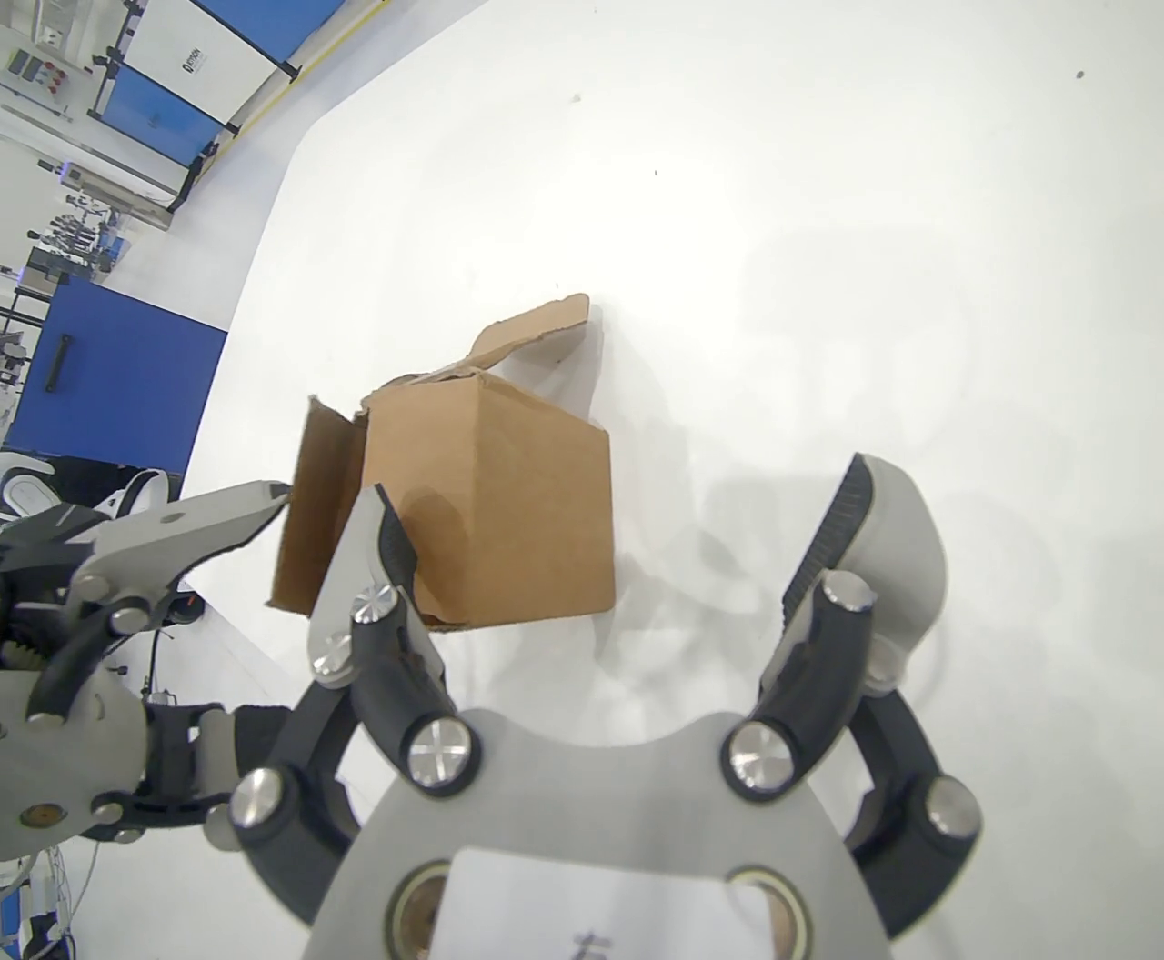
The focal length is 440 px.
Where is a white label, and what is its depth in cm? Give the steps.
Pixel: (503, 905)
Edge pixels: (441, 904), (767, 904)
Size in pixels = 767 - 441 = 326 px
True size: about 3.5 cm
Depth = focal length * true size / size in pixels = 440 * 3.5 / 326 = 4.7 cm
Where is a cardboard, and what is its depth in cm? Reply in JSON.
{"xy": [495, 481], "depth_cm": 13.9}
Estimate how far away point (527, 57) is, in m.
0.324
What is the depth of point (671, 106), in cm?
23.6
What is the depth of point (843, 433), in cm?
15.5
